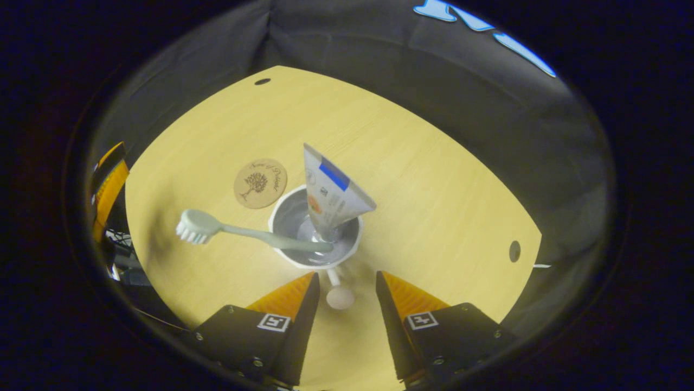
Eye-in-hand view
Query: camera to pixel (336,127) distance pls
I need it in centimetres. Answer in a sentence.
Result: Measured from the camera, pixel (336,127) is 30.7 cm away.
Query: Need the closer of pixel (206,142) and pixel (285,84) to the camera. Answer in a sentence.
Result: Between pixel (206,142) and pixel (285,84), the lens is nearest to pixel (206,142).
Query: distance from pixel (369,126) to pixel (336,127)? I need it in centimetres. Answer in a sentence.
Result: Taking depth into account, pixel (369,126) and pixel (336,127) are 6.5 cm apart.
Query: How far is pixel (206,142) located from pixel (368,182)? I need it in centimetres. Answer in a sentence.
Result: Between pixel (206,142) and pixel (368,182), the distance is 36.4 cm.
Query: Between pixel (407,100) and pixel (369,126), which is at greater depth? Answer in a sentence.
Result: Seen from the camera, of pixel (407,100) and pixel (369,126) the further one is pixel (407,100).
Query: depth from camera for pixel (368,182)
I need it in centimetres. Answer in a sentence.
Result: The scene depth at pixel (368,182) is 26.8 cm.
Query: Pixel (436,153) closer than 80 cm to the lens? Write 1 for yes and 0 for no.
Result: 1
